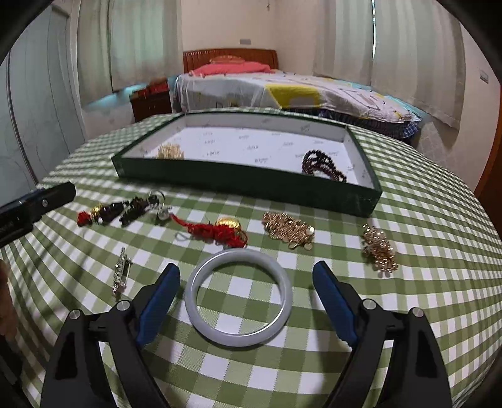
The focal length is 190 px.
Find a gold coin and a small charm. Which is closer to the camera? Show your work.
Gold coin: pixel (229, 221), depth ≈ 16.5 cm
Small charm: pixel (377, 248), depth ≈ 12.9 cm
Compare the depths: 12.9 < 16.5
Closer to the camera: small charm
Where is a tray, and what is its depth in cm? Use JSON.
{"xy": [244, 153], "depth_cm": 26.5}
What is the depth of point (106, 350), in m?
0.082
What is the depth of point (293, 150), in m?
0.274
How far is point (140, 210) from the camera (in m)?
0.178
